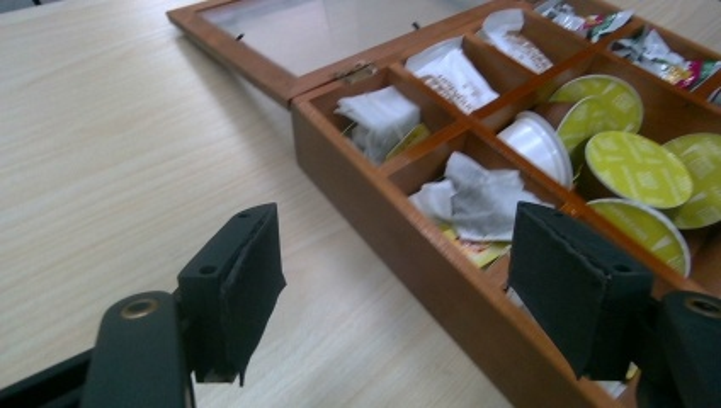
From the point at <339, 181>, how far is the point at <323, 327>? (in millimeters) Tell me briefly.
roughly 72 mm
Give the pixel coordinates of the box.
<400, 255>
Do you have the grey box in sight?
no
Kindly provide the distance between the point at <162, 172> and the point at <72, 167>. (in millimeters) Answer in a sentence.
My estimate is 53 mm.
